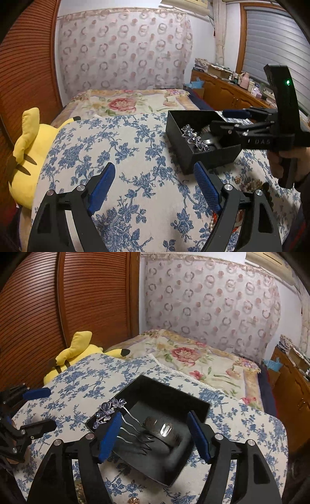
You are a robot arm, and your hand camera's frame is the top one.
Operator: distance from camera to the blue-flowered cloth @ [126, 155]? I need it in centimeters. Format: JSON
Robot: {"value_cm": 22.0}
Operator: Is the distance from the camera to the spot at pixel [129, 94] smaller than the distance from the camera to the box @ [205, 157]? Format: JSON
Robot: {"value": false}
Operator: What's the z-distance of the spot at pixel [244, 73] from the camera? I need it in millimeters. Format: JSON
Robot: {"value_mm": 1183}
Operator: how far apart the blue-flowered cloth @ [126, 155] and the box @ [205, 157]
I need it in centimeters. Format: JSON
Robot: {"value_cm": 14.2}
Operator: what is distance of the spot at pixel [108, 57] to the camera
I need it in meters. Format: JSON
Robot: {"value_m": 1.536}
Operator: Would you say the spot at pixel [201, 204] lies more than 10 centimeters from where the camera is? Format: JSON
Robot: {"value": true}
